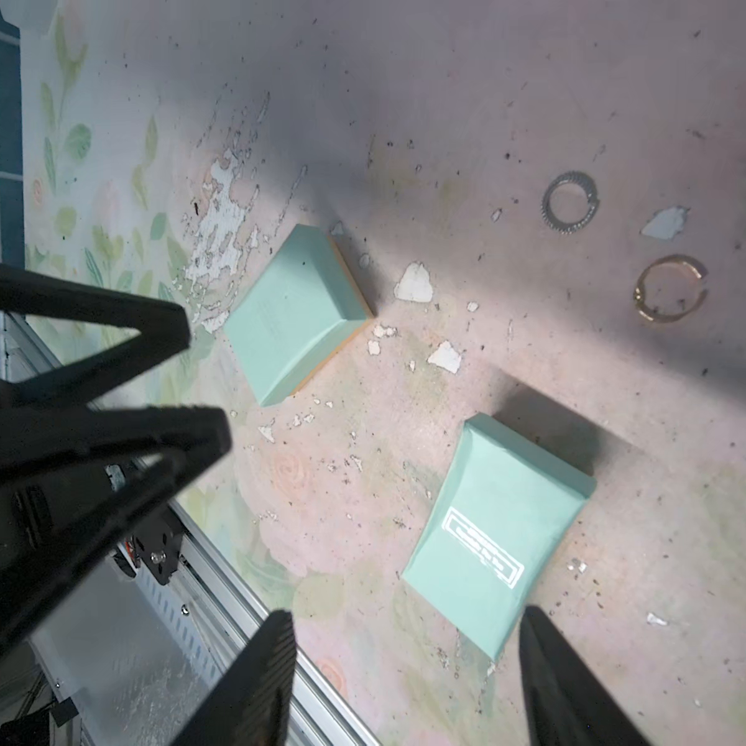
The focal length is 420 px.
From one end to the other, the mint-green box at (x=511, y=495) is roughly 3.2 inches.
